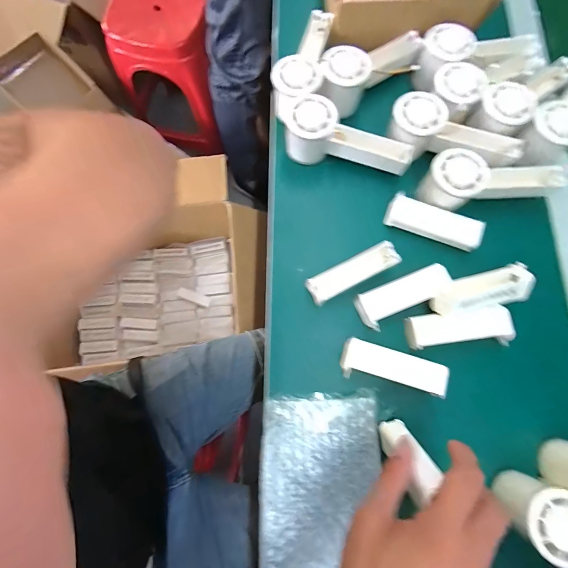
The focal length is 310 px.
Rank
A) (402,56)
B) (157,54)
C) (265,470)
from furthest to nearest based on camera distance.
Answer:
1. (157,54)
2. (402,56)
3. (265,470)

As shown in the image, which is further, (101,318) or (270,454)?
(101,318)

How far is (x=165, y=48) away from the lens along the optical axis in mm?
830

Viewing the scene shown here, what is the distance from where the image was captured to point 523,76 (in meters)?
0.380

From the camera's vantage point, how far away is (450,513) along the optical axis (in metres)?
0.202

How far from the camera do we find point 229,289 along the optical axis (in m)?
0.912

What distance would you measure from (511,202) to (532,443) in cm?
27.6

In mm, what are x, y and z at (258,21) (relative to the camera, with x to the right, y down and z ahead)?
(-57, -592, 691)

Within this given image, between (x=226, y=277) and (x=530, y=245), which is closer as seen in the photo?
(x=530, y=245)

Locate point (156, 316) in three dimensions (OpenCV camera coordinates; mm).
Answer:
(-370, 93, 886)

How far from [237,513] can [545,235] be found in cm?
59.5

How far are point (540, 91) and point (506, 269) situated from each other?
238mm

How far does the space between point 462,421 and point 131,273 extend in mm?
885

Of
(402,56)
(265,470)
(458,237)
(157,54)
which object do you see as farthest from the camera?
(157,54)

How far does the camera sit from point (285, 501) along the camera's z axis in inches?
12.12

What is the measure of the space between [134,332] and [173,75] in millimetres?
759

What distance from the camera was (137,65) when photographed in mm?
893

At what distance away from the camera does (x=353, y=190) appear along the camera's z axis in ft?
1.324

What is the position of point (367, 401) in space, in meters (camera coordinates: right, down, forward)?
(0.090, 0.126, 0.330)

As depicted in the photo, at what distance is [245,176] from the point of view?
1141 mm

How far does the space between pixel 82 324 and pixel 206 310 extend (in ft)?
1.128

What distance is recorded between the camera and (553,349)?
1.141 feet

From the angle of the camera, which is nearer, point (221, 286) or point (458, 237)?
point (458, 237)
